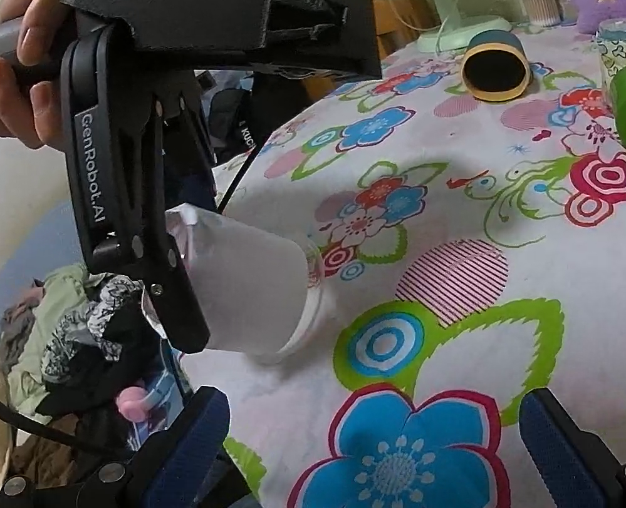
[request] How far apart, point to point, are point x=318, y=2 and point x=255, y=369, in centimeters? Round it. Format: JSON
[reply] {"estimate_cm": 19}
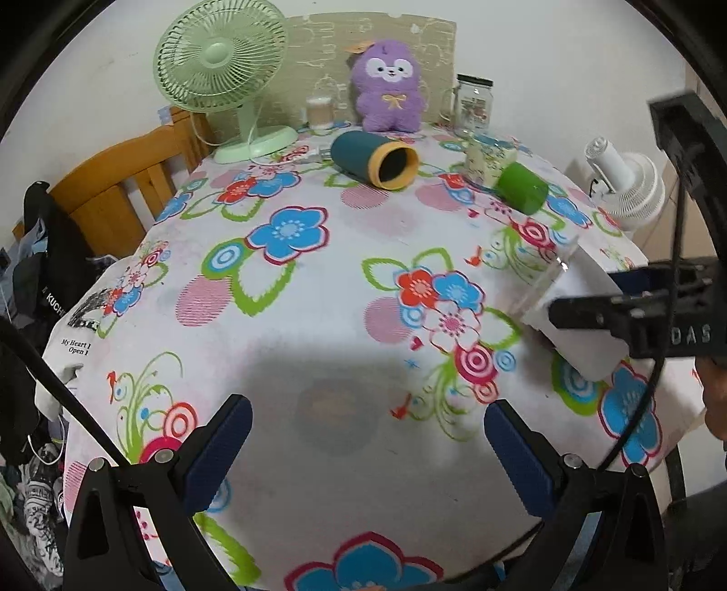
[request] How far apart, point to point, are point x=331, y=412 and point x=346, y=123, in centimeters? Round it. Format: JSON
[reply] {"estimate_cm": 61}
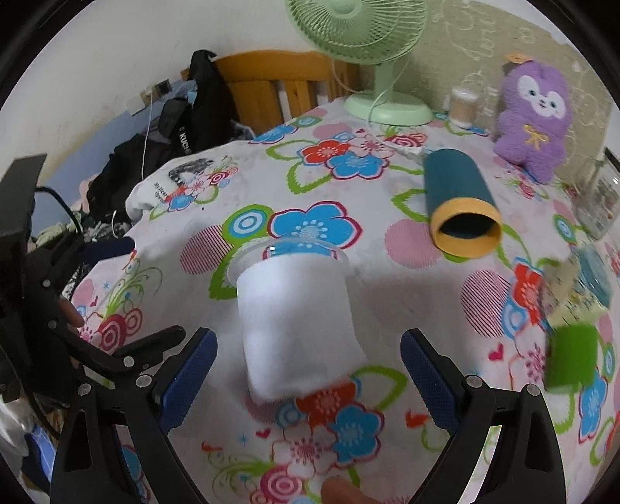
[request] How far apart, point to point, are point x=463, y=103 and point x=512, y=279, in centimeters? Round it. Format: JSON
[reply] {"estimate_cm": 35}
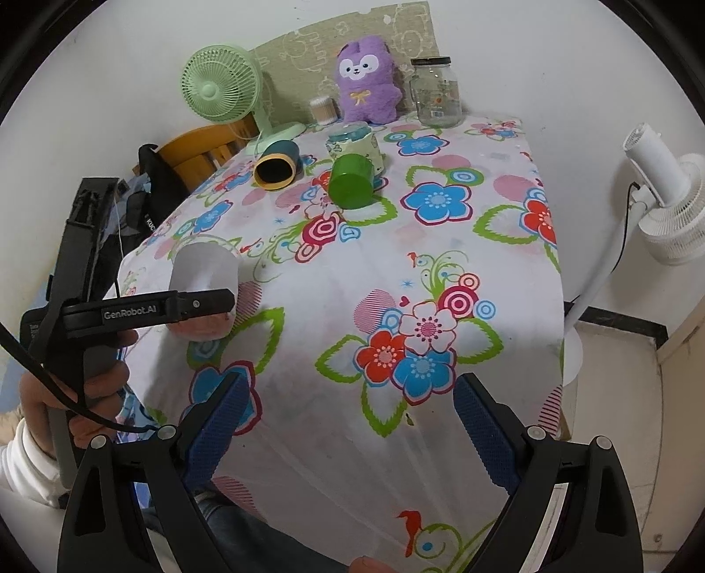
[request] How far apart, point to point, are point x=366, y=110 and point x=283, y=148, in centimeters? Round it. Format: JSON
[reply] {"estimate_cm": 22}
